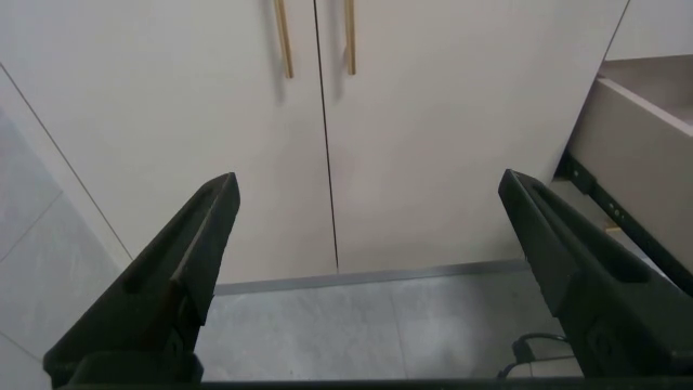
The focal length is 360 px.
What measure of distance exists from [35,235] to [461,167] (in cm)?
67.6

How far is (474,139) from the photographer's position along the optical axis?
54.6cm

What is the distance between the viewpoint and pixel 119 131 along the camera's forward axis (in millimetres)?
517

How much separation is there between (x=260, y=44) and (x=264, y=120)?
0.108m

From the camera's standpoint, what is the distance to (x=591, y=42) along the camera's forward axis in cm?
45.0

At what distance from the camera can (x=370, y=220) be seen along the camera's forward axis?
66.2cm

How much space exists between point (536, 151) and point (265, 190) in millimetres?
456

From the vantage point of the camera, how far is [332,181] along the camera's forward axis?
59.8 cm

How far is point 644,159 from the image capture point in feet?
1.547

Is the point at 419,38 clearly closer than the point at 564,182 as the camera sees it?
Yes

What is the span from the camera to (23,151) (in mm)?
510

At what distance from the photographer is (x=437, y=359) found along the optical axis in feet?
2.339

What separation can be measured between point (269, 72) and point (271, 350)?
54.5cm

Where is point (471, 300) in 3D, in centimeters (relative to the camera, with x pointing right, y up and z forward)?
(29.0, -22.4, 79.1)

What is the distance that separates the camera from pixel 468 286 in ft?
2.662

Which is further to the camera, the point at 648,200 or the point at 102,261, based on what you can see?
the point at 102,261

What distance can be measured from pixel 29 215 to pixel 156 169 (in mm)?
187

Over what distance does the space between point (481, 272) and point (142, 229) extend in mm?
740

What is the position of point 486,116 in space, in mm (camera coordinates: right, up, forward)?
(214, 129, 519)

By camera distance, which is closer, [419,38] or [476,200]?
[419,38]

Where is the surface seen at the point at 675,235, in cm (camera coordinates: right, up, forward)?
(42.6, -4.2, 43.7)
